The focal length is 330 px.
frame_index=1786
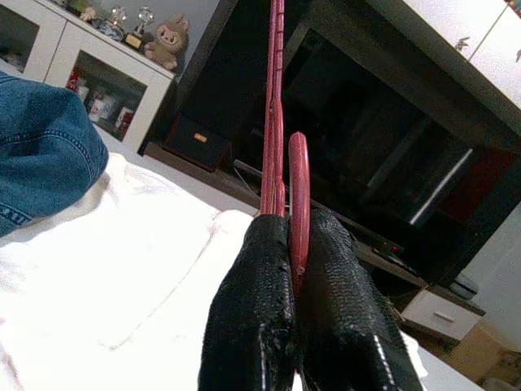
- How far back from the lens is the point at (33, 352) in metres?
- 0.191 m
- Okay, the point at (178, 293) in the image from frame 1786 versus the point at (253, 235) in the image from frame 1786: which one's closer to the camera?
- The point at (253, 235) in the image from frame 1786
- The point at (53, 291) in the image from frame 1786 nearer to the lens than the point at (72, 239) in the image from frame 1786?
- Yes
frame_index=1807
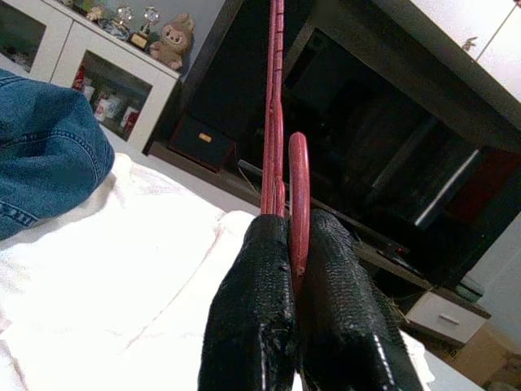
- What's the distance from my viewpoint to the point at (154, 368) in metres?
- 0.221 m
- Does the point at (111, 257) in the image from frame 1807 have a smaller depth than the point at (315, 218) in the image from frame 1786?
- No
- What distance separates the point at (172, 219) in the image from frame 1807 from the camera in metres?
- 0.428 m
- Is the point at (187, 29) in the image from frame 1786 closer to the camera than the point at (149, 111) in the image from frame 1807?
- No
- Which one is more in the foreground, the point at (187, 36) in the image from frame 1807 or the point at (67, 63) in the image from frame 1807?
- The point at (67, 63) in the image from frame 1807
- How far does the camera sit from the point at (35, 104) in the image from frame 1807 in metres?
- 0.299 m
